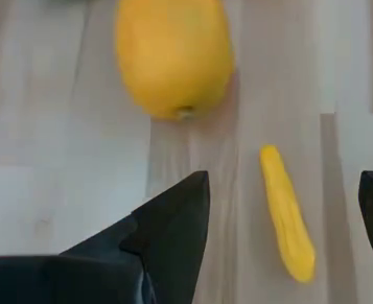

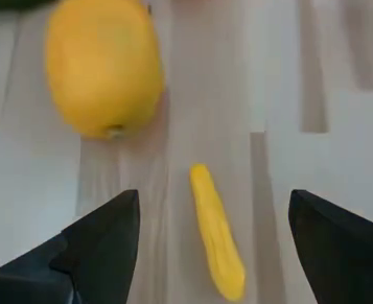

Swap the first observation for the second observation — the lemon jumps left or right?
left

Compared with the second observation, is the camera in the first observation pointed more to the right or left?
left

